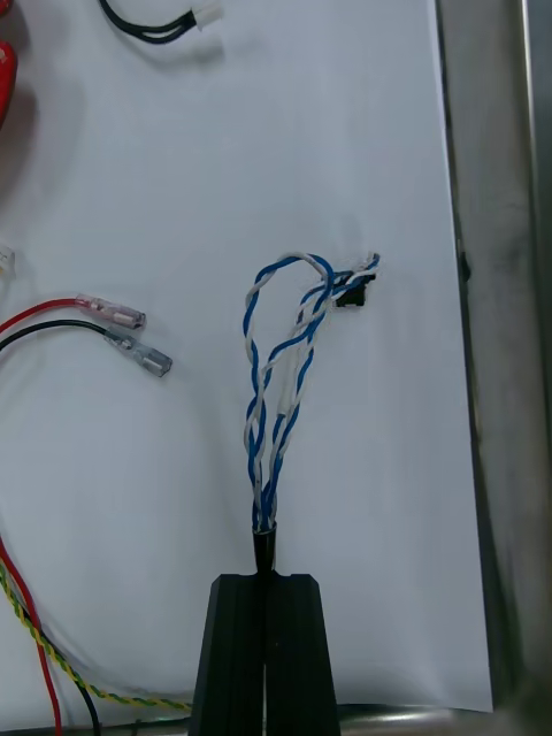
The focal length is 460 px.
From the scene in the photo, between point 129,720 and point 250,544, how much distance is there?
0.09 m

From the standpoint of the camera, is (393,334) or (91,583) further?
(91,583)

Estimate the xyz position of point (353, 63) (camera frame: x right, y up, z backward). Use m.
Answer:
(0.025, 0.086, -0.127)

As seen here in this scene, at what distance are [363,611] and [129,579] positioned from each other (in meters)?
0.09

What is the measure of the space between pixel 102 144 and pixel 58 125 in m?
0.01

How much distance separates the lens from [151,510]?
158 mm

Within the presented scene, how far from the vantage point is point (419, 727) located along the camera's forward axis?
0.526 ft

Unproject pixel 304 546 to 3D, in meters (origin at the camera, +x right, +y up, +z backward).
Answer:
(0.013, -0.062, -0.157)

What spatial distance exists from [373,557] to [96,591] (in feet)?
0.33

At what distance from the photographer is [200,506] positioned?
0.513 ft

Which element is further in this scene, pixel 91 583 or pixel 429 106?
pixel 91 583

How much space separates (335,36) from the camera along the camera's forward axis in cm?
12.6

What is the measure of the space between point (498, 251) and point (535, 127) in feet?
0.11

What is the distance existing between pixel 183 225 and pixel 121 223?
1.9cm

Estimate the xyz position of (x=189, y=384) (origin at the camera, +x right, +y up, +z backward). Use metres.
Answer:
(-0.025, -0.006, -0.148)

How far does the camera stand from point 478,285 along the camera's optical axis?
0.445 feet

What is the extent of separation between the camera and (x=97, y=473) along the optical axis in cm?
15.6

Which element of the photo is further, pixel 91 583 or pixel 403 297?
pixel 91 583

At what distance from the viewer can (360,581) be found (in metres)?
0.16

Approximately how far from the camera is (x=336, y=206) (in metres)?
0.14

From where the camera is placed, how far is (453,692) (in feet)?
0.53
